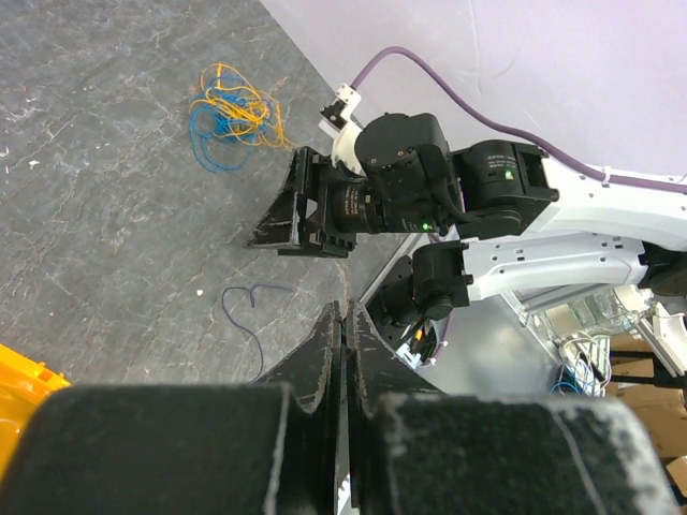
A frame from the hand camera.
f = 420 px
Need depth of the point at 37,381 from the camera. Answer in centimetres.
From the lens, the point at 37,381 is about 28.5 centimetres away.

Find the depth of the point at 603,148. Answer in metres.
The camera sees the point at 603,148 at a depth of 0.649 metres.

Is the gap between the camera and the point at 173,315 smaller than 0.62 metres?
yep

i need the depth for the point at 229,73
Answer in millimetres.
The point at 229,73 appears at a camera distance of 622 millimetres.

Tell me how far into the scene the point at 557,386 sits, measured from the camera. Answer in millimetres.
Relative to the camera, the point at 557,386 sits at a depth of 815 millimetres.

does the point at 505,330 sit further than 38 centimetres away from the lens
yep

